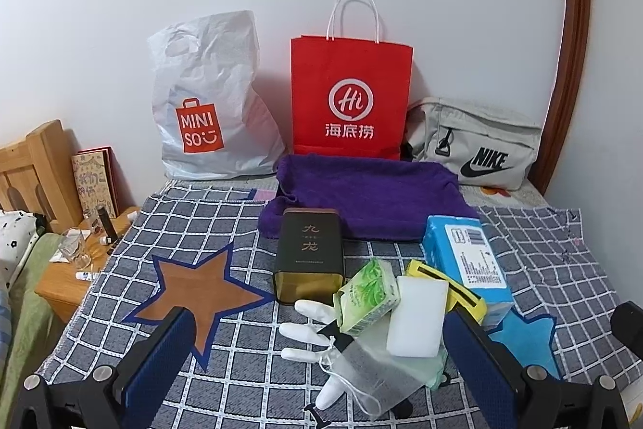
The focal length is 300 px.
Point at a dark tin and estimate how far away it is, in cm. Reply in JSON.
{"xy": [310, 254], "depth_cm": 33.9}
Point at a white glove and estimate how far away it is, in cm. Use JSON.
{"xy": [310, 331], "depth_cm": 30.7}
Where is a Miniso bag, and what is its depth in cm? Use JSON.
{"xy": [209, 107], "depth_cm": 44.7}
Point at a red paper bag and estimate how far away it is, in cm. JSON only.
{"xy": [349, 97], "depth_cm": 52.5}
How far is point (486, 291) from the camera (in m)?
0.307
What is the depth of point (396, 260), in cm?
42.2
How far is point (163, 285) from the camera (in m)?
0.359
